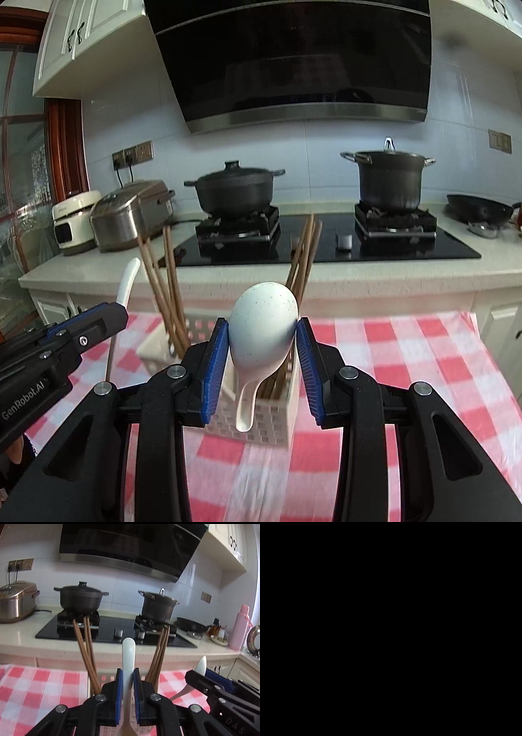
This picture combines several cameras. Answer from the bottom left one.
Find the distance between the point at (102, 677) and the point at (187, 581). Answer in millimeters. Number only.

1194

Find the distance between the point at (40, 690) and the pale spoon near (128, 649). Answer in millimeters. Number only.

354

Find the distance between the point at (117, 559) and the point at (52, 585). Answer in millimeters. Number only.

497

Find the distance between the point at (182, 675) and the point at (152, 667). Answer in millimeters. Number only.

365

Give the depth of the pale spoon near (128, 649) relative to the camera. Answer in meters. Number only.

0.124

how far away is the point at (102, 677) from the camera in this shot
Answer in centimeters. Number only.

23.9

